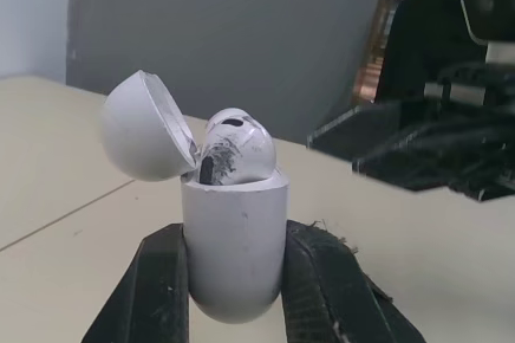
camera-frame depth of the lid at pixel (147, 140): 87 millimetres.
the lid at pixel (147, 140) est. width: 16 millimetres.
